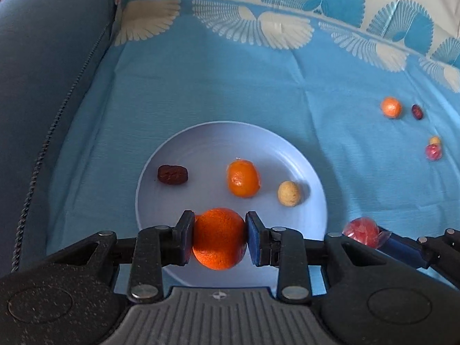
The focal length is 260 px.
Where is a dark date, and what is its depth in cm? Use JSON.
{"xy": [174, 175], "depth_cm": 26.4}
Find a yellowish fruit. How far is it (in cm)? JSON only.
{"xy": [289, 194], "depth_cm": 26.8}
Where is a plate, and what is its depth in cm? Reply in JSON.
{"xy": [205, 147], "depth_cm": 29.8}
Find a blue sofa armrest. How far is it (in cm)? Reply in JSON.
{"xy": [25, 65], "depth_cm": 20.6}
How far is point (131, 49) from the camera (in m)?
0.410
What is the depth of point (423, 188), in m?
0.313
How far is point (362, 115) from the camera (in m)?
0.383
